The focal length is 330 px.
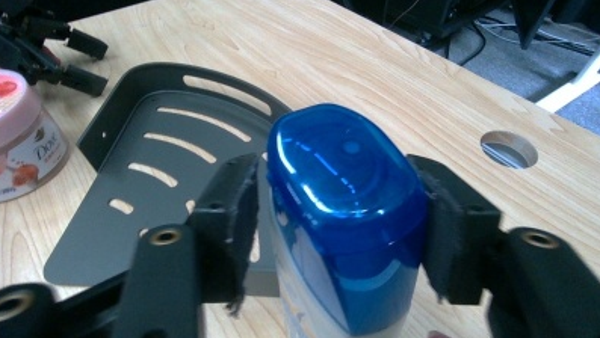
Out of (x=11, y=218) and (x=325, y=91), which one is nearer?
(x=11, y=218)

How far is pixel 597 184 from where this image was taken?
0.280 meters

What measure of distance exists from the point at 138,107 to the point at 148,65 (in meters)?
0.046

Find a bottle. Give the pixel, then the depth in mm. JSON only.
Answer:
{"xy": [345, 212], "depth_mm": 72}

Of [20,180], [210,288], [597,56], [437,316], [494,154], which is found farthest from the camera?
[597,56]

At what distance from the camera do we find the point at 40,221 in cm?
26.5

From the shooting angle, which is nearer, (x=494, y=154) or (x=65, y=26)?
(x=494, y=154)

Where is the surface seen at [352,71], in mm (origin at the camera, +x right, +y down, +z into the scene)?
(64, -118, 396)

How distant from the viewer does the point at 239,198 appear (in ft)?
0.261

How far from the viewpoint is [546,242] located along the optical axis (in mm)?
67

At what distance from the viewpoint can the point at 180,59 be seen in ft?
1.382

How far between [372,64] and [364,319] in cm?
37.5

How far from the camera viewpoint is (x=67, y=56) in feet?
1.403

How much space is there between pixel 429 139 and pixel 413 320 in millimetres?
173

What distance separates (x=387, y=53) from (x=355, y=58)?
0.141ft

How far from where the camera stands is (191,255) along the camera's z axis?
0.063 metres

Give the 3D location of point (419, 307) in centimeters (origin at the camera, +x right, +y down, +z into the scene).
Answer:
(7.9, 9.2, 21.8)

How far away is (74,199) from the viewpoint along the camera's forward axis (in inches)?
10.94
